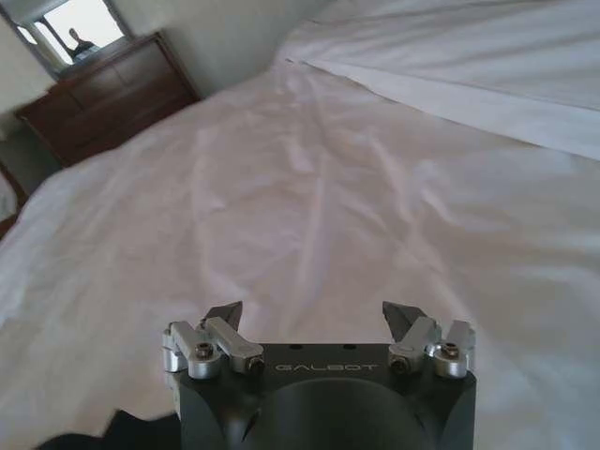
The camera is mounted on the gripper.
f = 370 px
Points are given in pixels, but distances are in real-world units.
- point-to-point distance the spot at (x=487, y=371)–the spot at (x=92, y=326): 501 millimetres
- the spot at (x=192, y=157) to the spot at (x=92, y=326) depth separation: 366 millimetres
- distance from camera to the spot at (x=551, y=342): 248 millimetres
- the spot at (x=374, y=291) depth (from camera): 360 millimetres
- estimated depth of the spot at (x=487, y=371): 251 millimetres
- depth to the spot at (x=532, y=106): 395 millimetres
